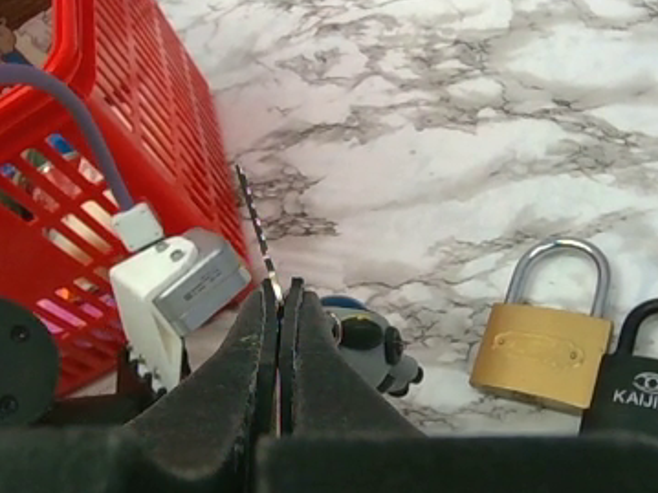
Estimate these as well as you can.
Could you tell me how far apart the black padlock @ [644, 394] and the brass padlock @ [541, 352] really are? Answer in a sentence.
As the crow flies, the black padlock @ [644, 394] to the brass padlock @ [541, 352] is 5.8 cm.
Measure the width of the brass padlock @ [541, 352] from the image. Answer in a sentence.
To fit around the brass padlock @ [541, 352], the fingers should spread 6.1 cm.
